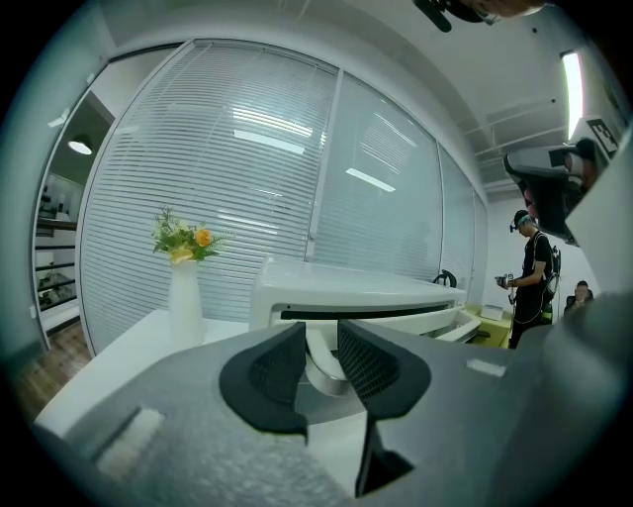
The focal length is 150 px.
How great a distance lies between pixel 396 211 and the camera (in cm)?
78.1

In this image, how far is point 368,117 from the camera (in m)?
0.714

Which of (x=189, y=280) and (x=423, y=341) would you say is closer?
(x=423, y=341)

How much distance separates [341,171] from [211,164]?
1.825 ft

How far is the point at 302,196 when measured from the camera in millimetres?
588

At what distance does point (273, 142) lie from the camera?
0.535m

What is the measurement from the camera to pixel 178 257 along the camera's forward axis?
0.873 ft

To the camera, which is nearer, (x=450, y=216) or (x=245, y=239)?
(x=245, y=239)

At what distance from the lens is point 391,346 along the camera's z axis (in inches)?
2.60

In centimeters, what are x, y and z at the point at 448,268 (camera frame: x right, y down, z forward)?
(116.6, 15.9, 107.6)

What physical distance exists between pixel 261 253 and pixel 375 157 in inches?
30.43

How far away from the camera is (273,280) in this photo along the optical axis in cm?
14.1

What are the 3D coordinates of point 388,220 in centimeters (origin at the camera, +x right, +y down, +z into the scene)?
(38.2, -16.7, 75.7)

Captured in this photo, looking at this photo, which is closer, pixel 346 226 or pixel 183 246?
pixel 183 246

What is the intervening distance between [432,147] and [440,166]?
20.0cm

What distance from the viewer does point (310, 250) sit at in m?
0.596

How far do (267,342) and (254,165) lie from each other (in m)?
0.625

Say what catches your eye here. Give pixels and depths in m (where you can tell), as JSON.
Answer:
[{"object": "person", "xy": [534, 278]}, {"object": "curved pale door handle", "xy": [318, 365]}, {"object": "vase", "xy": [183, 298], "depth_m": 0.279}, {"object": "toaster oven", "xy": [356, 296], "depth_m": 0.150}]
